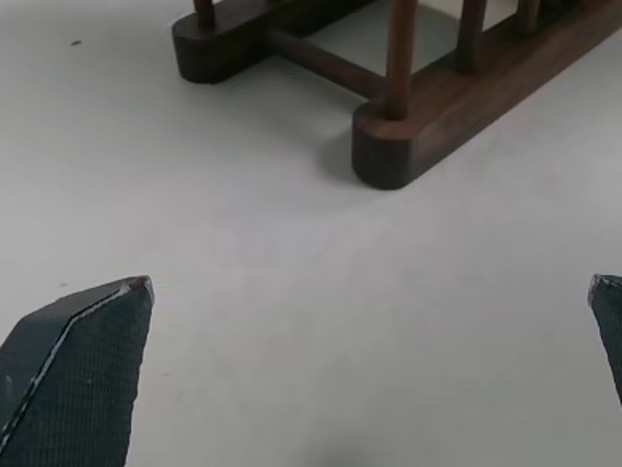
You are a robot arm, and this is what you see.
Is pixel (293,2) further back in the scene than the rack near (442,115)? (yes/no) Yes
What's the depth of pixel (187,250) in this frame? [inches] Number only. 7
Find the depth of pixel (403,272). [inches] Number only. 7
